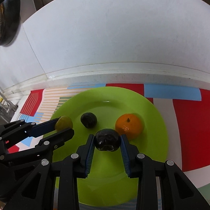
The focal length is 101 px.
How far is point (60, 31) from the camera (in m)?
0.148
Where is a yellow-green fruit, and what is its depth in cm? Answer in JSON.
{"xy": [63, 122], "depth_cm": 14.1}
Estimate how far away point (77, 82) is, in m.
0.246
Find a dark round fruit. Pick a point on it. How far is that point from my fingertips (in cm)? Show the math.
Where the fingertips would meet: at (108, 137), depth ≈ 12.9 cm
Dark round fruit: at (107, 142), depth ≈ 10.6 cm
Ahead = object depth − fingertip depth = 10.6 − 12.9 = -2.3 cm
Right of the fingertips ≈ -0.1 cm
Down from the fingertips ≈ -0.1 cm
Total distance = √(ahead² + right² + down²) = √((-2.3)² + (-0.1)² + (-0.1)²) = 2.3 cm
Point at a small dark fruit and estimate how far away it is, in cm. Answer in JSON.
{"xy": [89, 120], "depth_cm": 16.5}
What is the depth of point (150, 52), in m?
0.168
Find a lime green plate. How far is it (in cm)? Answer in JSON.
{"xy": [153, 154], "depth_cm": 12.3}
